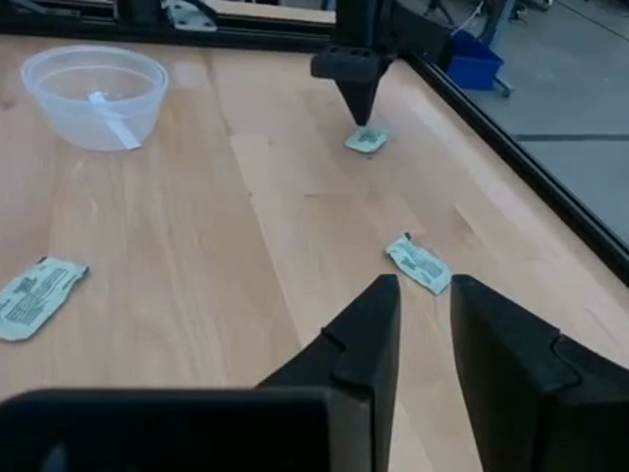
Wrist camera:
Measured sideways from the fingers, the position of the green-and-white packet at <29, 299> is 21 cm left.
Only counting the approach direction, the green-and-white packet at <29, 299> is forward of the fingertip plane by 14 cm.
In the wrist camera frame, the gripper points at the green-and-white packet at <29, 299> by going down.
